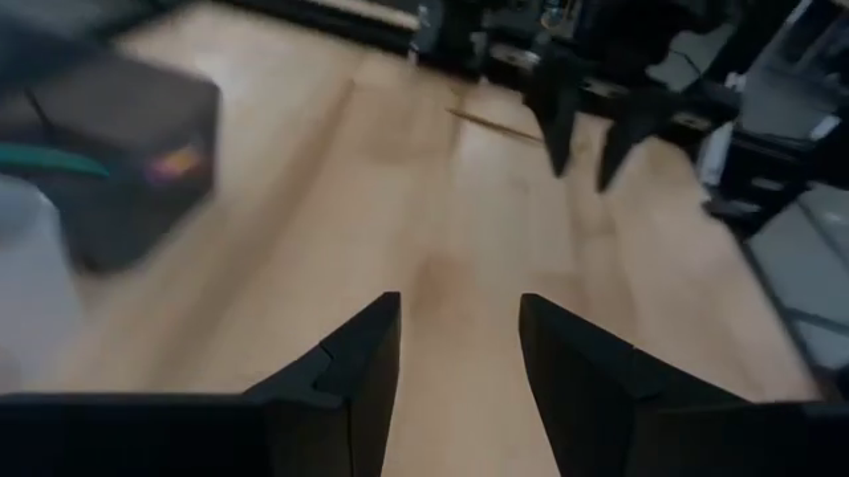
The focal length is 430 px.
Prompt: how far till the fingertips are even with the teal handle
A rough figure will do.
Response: 8 inches

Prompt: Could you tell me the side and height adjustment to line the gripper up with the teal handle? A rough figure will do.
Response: Left 11 inches, then up 0 inches

